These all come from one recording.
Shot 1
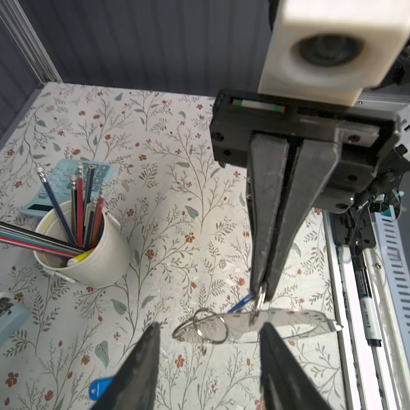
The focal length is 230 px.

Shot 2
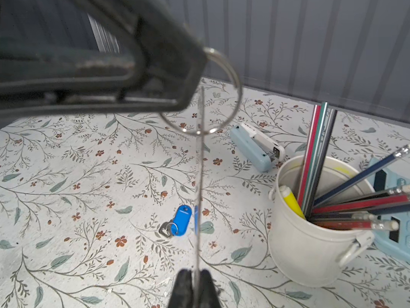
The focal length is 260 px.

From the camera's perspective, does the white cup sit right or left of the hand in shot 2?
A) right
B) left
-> A
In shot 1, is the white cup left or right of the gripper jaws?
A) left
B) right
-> A
